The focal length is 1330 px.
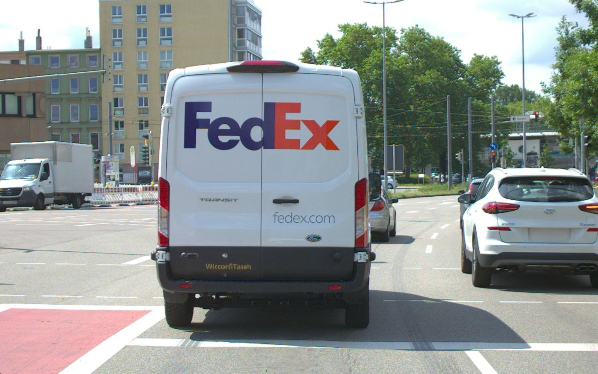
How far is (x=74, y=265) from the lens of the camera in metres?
21.8

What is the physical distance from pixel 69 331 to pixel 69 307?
2.31 meters

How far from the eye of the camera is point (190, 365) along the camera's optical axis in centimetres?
1048

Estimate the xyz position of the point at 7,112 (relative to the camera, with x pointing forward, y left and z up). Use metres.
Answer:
(71.37, 15.71, 3.95)

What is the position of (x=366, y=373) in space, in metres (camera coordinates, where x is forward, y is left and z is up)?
(10.15, -0.52, -1.42)

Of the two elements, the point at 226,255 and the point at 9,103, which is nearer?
the point at 226,255

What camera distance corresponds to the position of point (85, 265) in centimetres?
2167

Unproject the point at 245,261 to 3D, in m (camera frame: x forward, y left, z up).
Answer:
(11.81, 0.47, -0.66)

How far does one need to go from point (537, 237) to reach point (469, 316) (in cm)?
318

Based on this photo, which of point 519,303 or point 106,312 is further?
point 519,303

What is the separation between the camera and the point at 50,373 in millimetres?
10060

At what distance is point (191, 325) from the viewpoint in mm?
12106

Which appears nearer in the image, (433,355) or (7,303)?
(433,355)

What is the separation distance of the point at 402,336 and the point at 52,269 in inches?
380

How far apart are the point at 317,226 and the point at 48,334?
9.05 ft

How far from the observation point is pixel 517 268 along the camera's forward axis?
58.9ft

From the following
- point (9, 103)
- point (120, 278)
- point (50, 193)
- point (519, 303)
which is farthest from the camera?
point (9, 103)

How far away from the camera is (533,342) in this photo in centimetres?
1197

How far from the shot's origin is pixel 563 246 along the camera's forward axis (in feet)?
55.7

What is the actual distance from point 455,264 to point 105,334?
37.3ft

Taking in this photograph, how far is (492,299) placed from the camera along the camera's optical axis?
16462 millimetres

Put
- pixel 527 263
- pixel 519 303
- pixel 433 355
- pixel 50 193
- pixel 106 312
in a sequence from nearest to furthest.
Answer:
1. pixel 433 355
2. pixel 106 312
3. pixel 519 303
4. pixel 527 263
5. pixel 50 193

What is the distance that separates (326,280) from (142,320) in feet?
8.80
